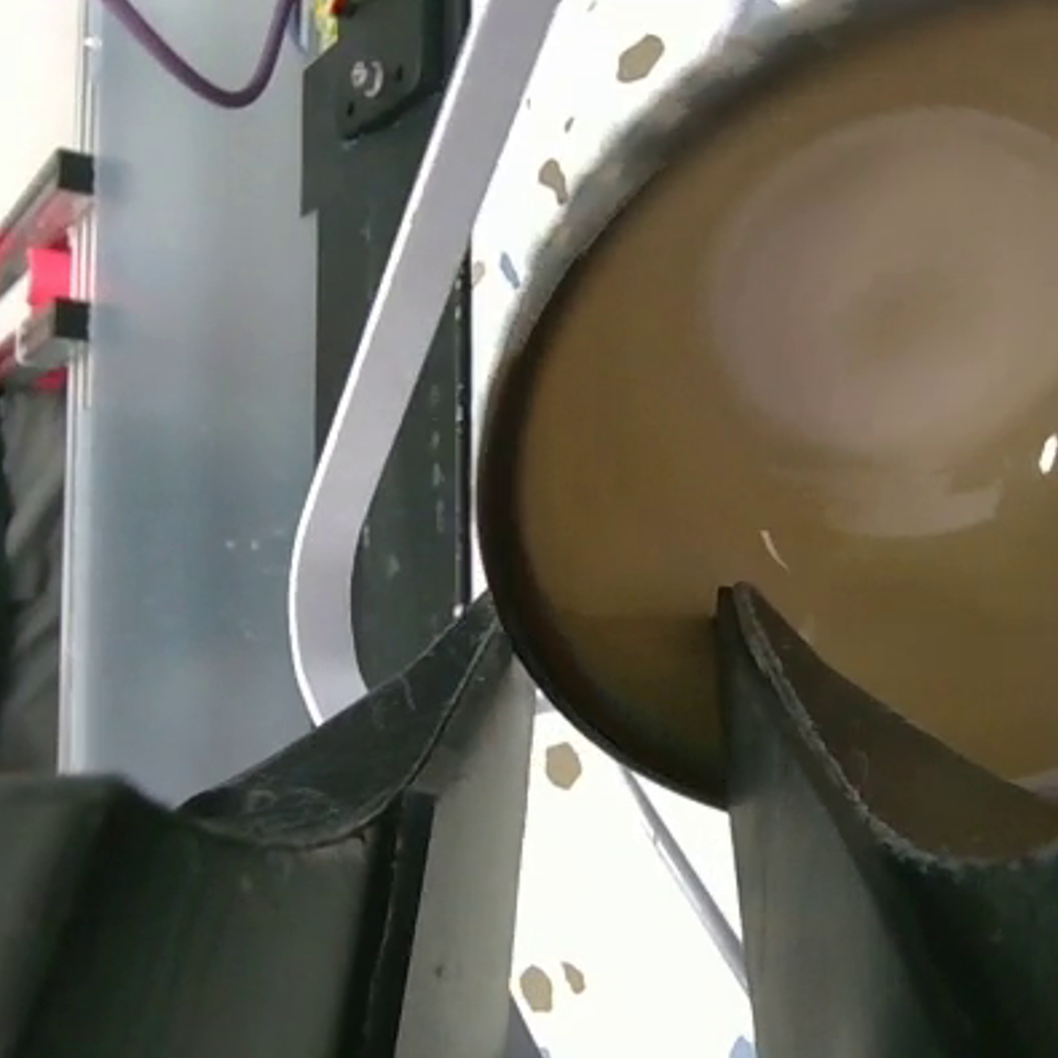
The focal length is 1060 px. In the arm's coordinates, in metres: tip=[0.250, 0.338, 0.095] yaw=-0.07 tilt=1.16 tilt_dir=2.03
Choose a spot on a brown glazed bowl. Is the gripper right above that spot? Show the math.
Brown glazed bowl: at (1011, 317)
Where the gripper would land: (976, 582)
Error right in the image ≈ 0.048 m
Error up in the image ≈ 0.036 m
Image right, in the arm's axes = (cos(yaw), sin(yaw)) = (cos(-0.07), sin(-0.07)) = (0.998, -0.070)
Image up, in the arm's axes = (-sin(yaw), cos(yaw)) = (0.070, 0.998)
Move = error right · image right + error up · image up = 0.048 · (0.998, -0.070) + 0.036 · (0.070, 0.998) = (0.050, 0.033) m
New position = tip + move = (0.250, 0.338) + (0.050, 0.033) = (0.300, 0.371) m
Length of the move = √(0.050² + 0.033²) = 0.060 m
Lined up (within 0.02 m)? 0.060 ≥ 0.02, so no
